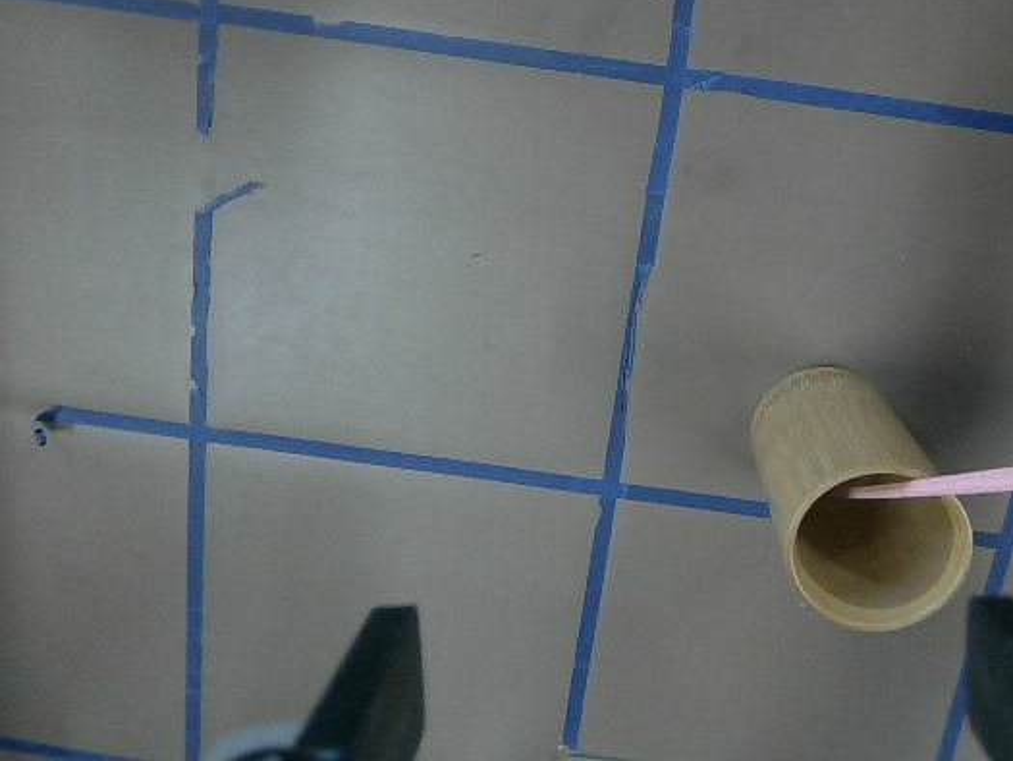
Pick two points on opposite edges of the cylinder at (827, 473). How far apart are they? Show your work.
True span ≈ 14.4 cm
Edge pixels: (770, 392), (928, 616)
Apparent span = √((928 - 770)² + (616 - 392)²) = 274 px
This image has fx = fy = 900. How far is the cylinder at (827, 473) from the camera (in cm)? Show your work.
Distance = focal length × true span / apparent span = 900 × 14.4 / 274 = 47.3 cm
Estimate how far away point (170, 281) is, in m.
0.504
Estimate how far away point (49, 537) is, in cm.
54.7
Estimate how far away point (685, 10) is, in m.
0.462
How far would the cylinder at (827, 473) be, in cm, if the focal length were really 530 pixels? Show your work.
Distance = focal length × true span / apparent span = 530 × 14.4 / 274 = 27.9 cm
